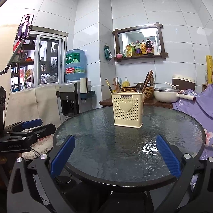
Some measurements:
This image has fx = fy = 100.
Question: Distance of the cream perforated utensil holder @ 128,109 from the lens in cm? Roughly is fine. Use a full sentence.
Answer: The scene depth at the cream perforated utensil holder @ 128,109 is 44 centimetres.

Question: Depth of the white pot @ 166,94 from the viewer in cm? Roughly is fine. Use a full sentence.
Answer: Measured from the camera, the white pot @ 166,94 is 79 centimetres away.

Question: camera distance: the point at 143,36 less than the metal spoon @ 138,87?
Answer: no

Question: camera to the point at 60,95 distance pls
(in cm) Roughly is fine. Use a full sentence.
Answer: The distance between the lens and the point at 60,95 is 122 centimetres.

